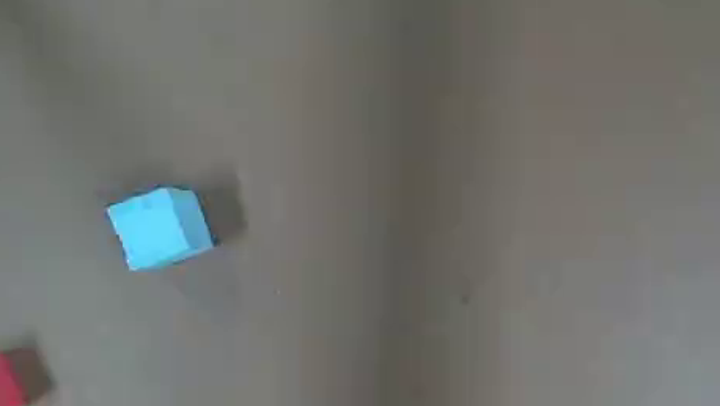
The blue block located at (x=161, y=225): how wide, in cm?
8
